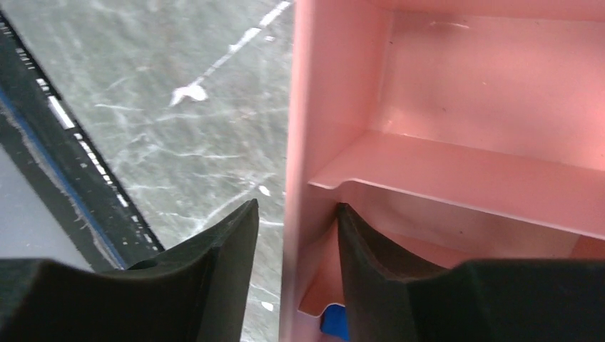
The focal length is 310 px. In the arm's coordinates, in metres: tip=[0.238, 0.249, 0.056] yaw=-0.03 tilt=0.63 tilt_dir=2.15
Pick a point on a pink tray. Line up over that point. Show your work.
Pink tray: pixel (448, 107)
Going straight down, the gripper lands at: (328, 175)
Offset right in the picture ~ 0.061 m
Offset up in the picture ~ 0.046 m
Picture right, in the arm's axes = (cos(yaw), sin(yaw)) = (cos(-0.03), sin(-0.03)) = (1.000, -0.030)
Picture up, in the arm's axes = (-sin(yaw), cos(yaw)) = (0.030, 1.000)
Move = offset right * picture right + offset up * picture up = 0.061 * (1.000, -0.030) + 0.046 * (0.030, 1.000) = (0.062, 0.044) m
New position = tip + move = (0.238, 0.249) + (0.062, 0.044) = (0.300, 0.293) m
Distance to move = sqrt(0.062**2 + 0.044**2) = 0.076 m
Lined up before the move (within 0.02 m)? 0.076 >= 0.02, so no
